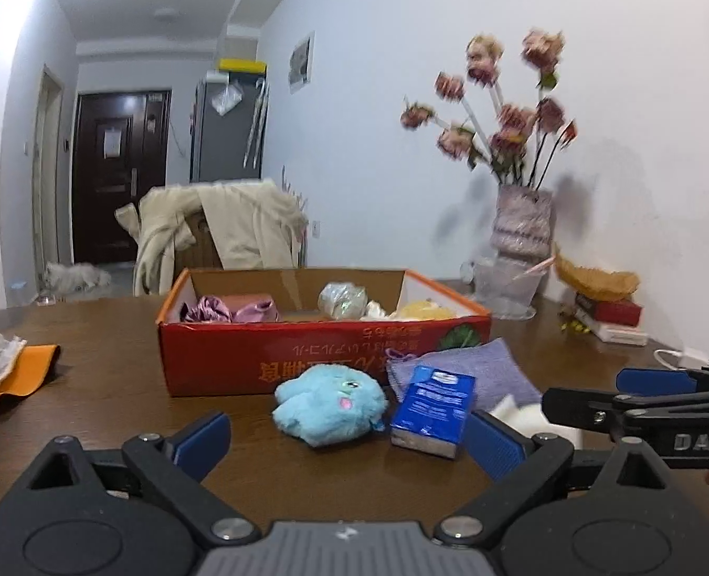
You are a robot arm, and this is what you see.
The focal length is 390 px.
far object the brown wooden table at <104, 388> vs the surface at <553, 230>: surface at <553, 230>
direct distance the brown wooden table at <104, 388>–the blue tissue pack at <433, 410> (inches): 12.0
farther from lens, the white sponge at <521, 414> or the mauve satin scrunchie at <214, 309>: mauve satin scrunchie
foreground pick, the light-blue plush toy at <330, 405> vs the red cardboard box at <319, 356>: light-blue plush toy
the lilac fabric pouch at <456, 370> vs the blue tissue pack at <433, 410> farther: lilac fabric pouch
